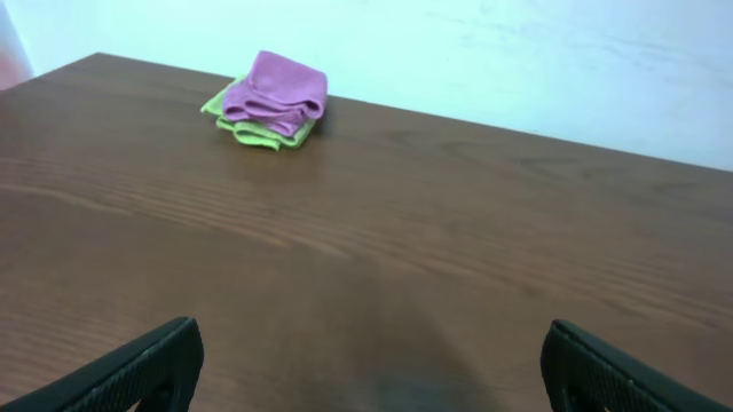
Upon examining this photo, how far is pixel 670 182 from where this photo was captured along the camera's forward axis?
55.1 cm

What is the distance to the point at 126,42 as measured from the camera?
635 mm

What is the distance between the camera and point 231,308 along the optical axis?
0.964ft

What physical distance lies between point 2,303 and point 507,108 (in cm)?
65.1

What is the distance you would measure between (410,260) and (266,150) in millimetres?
238

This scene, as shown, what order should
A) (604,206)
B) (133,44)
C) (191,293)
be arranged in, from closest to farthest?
(191,293) → (604,206) → (133,44)

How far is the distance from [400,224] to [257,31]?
1.392 feet

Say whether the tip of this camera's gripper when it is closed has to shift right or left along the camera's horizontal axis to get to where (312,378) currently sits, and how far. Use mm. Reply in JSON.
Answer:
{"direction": "left", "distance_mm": 39}

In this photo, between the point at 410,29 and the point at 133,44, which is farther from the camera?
the point at 133,44

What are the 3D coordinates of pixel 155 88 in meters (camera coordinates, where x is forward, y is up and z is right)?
(0.559, 0.179, -0.325)

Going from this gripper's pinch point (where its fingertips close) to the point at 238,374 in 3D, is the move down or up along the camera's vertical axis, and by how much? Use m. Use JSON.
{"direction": "down", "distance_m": 0.082}

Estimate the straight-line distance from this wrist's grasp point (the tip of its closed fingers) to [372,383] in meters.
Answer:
0.191

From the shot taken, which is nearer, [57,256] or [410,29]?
[57,256]

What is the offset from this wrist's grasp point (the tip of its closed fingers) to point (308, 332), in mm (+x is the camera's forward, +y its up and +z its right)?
(192, -63, -46)

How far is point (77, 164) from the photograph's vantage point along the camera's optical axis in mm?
402

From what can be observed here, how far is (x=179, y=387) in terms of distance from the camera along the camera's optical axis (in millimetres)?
86

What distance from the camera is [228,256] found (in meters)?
0.333

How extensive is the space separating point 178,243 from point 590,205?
48.0 cm

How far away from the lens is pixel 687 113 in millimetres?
579

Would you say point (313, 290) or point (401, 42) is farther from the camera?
point (401, 42)

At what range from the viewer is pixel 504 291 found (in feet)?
1.132

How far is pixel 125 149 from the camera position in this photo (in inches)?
17.06

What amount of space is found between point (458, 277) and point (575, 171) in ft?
1.019

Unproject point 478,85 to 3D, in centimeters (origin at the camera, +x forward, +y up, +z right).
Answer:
(60.3, 19.8, 17.6)

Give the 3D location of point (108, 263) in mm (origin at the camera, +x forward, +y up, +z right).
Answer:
(309, -48, -220)

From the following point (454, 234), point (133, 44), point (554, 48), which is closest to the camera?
point (454, 234)

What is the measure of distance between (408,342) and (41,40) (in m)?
0.822
